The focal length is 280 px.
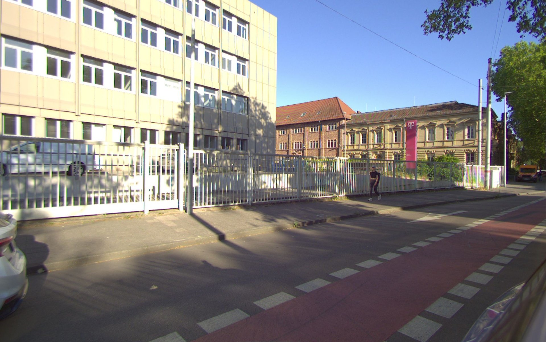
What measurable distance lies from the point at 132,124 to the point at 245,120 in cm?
1407

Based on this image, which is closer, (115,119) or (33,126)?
(33,126)

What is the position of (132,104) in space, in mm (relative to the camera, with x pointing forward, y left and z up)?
(25989, 12560, 5569)

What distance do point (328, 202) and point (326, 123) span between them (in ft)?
169

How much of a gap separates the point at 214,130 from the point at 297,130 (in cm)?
3681

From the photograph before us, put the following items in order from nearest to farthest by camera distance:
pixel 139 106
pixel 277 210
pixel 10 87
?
1. pixel 277 210
2. pixel 10 87
3. pixel 139 106

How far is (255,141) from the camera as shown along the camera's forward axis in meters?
37.2

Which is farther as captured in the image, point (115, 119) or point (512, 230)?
point (115, 119)

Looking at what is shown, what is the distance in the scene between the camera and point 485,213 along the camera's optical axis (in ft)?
33.8

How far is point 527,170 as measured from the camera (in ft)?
131

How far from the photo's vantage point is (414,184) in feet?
58.6

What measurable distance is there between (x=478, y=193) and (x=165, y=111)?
2676 centimetres

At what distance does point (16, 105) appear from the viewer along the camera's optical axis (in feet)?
65.9

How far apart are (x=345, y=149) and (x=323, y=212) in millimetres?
50571

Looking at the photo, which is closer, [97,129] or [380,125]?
[97,129]

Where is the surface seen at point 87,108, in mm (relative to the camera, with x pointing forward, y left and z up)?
(23245, 14963, 4706)

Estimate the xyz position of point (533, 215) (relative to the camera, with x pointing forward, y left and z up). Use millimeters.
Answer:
(9619, -9015, -1579)

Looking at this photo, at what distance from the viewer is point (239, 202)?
10013 mm

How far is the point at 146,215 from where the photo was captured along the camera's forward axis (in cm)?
802

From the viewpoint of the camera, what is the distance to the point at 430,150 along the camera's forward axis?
155ft

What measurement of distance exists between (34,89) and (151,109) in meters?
8.75

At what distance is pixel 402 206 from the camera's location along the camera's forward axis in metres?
11.7

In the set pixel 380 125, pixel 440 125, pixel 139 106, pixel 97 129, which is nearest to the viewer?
pixel 97 129
